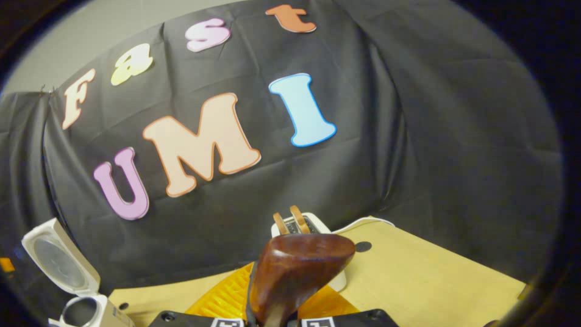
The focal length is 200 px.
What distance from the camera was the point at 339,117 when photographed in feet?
2.33

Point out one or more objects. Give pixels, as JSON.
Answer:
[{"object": "dark brown wooden spoon", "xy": [297, 276]}]

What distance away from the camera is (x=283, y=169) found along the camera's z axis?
673 millimetres

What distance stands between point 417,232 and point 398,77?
84.1 cm

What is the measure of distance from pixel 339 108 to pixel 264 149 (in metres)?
0.34

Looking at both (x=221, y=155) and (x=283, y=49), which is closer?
(x=221, y=155)

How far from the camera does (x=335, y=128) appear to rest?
70.3cm

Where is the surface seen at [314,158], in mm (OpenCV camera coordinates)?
(84, -22, 686)

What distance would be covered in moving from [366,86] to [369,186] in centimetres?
47.4

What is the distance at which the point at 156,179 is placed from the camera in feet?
1.90

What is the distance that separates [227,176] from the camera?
0.64m

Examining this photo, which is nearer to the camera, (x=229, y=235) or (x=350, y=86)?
(x=229, y=235)

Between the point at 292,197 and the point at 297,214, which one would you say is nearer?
the point at 297,214

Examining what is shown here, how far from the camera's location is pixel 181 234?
598 mm

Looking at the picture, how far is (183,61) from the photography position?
0.61 meters

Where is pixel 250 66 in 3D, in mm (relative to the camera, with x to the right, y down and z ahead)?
(-145, -439, 669)

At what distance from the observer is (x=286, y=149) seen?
0.68m

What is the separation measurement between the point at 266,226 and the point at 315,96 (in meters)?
0.58
